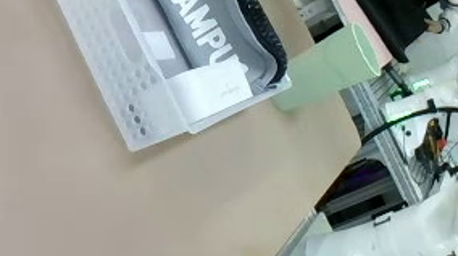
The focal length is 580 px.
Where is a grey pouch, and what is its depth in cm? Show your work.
Pixel: (215, 13)
Opposite edges: (179, 43), (258, 5)
Apparent span = sqrt((258 - 179)^2 + (43 - 5)^2) = 88 px
Actual span: about 10.4 cm
Depth = focal length * actual span / apparent span = 580 * 10.4 / 88 = 68.5 cm
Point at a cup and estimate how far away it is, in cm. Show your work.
Pixel: (336, 63)
Opposite edges: (312, 47), (331, 93)
Apparent span = sqrt((331 - 312)^2 + (93 - 47)^2) = 50 px
Actual span: about 7.2 cm
Depth = focal length * actual span / apparent span = 580 * 7.2 / 50 = 83.5 cm
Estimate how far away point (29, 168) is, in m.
0.43
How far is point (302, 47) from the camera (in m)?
1.08
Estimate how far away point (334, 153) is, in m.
1.00
